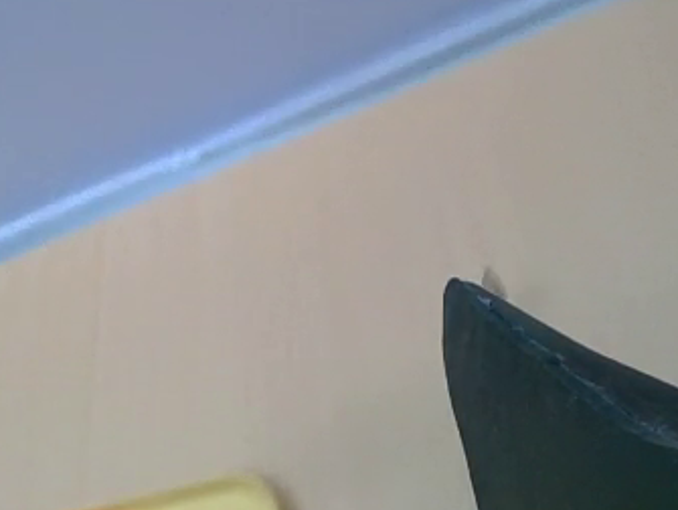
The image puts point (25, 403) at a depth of 556 millimeters.
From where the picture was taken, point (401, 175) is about 512 millimeters away.
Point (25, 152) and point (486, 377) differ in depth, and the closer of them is point (486, 377).
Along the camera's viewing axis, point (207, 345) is 513 millimeters out.
